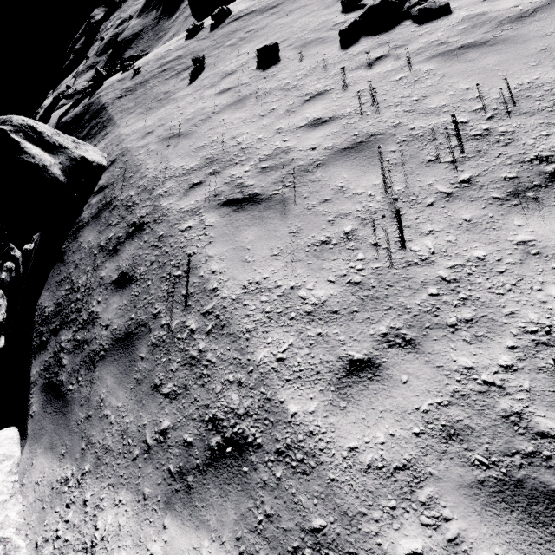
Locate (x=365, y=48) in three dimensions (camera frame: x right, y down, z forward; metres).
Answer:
(1.81, -4.73, 5.72)

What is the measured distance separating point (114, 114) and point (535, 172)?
44.9 feet

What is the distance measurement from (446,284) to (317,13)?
9.78 meters

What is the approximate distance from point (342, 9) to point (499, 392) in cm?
1010

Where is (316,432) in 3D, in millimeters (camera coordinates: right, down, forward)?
(305, 1195, 2143)

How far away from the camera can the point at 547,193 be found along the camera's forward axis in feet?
8.64

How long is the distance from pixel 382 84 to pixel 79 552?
23.6ft

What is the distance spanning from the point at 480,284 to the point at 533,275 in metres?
0.39

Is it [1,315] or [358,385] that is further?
[1,315]

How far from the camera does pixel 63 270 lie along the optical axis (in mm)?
6105

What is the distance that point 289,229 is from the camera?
3.46 meters

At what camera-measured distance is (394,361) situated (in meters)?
2.25

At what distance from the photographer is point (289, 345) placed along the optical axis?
2.61 m

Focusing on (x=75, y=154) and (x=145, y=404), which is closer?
(x=145, y=404)

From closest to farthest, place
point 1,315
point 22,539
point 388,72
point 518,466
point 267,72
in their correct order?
point 518,466 < point 22,539 < point 388,72 < point 267,72 < point 1,315

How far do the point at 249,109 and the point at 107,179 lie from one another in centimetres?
416

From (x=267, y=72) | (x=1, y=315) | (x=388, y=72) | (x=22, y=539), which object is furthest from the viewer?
(x=1, y=315)

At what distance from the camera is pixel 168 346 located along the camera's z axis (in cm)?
334

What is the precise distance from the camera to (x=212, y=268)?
11.5 ft

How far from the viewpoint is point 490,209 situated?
2.73 metres

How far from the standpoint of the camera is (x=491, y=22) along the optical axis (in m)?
4.55

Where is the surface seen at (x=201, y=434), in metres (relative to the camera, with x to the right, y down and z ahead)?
(-0.72, 1.49, 2.65)

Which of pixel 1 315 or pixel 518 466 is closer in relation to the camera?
pixel 518 466
